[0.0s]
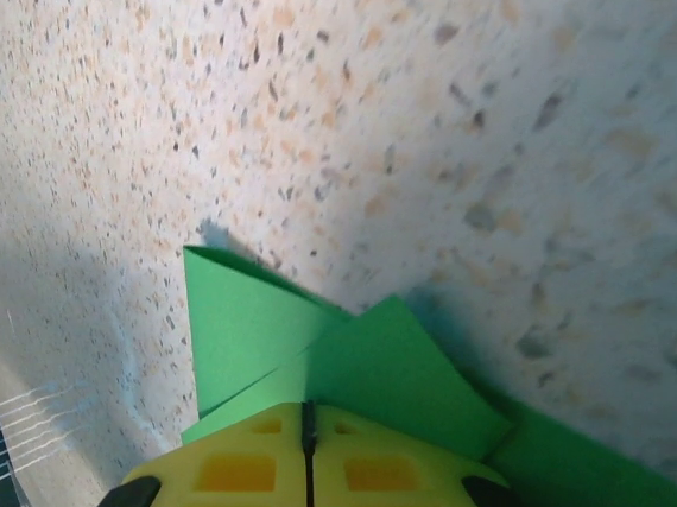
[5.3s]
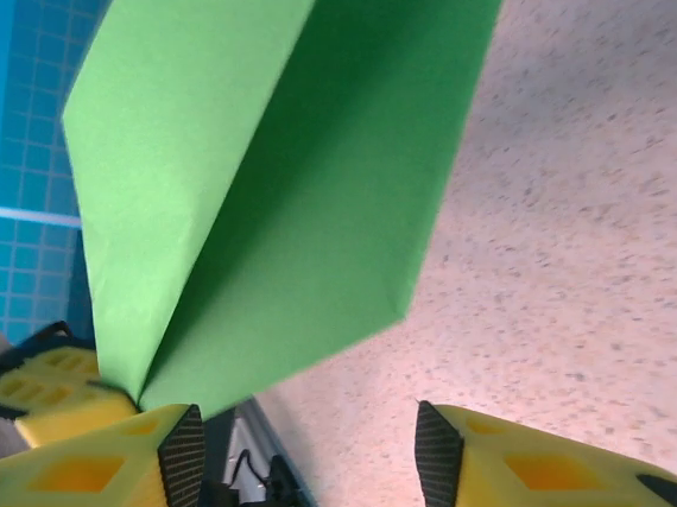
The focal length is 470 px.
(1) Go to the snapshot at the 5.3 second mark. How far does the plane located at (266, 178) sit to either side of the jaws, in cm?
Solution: left 1.2
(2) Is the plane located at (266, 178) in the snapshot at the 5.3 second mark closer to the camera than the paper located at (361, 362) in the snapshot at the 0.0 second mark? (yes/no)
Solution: no
